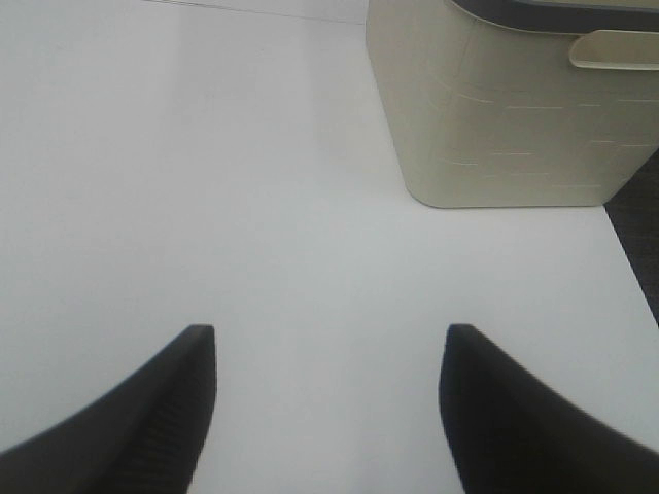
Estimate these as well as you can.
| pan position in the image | Pan not visible |
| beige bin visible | Y |
